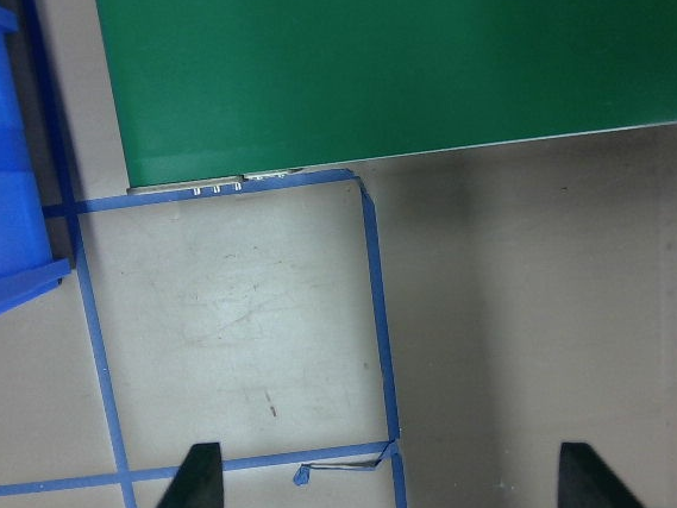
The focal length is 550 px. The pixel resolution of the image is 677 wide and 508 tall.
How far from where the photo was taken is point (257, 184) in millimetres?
447

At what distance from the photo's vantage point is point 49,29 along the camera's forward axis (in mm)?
429

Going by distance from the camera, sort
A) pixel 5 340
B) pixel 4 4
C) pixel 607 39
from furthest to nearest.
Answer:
1. pixel 5 340
2. pixel 4 4
3. pixel 607 39

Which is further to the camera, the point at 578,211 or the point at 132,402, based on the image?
the point at 132,402

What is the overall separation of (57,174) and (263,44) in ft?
0.680

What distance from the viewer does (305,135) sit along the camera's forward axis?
1.224ft

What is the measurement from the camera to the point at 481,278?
0.459m

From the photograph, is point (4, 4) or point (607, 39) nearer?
point (607, 39)

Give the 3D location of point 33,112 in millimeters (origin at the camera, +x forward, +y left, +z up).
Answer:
(440, 239, 111)

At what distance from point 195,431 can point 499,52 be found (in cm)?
38.8

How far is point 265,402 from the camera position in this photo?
1.570 feet

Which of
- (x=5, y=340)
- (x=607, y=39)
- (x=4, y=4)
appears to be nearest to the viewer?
(x=607, y=39)

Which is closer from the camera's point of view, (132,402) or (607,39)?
(607,39)

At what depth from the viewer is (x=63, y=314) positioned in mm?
467

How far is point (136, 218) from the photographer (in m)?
0.453

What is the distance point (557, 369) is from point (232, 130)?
33.3cm

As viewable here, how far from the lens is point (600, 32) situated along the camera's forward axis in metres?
0.362

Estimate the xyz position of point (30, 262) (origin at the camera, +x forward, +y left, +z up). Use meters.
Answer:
(0.421, 0.232, -0.006)

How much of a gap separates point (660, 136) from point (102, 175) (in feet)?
1.477

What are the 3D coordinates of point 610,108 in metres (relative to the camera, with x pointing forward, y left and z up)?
(0.369, -0.185, 0.098)

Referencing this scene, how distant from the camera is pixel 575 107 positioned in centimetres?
36.9

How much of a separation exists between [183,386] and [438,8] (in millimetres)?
357

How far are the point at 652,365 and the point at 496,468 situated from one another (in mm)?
162
